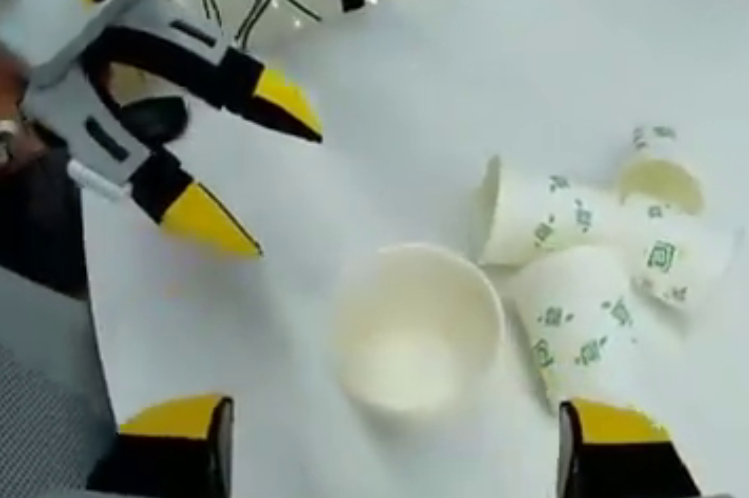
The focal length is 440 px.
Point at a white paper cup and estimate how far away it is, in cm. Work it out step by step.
Pixel: (416, 311)
Edge pixels: (334, 331), (501, 331)
Apparent size = 501 - 334 = 167 px
Real size ≈ 6.7 cm
Depth = focal length * real size / apparent size = 440 * 6.7 / 167 = 17.7 cm
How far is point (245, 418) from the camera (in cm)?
22.8
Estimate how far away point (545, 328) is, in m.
0.211
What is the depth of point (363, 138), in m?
0.379
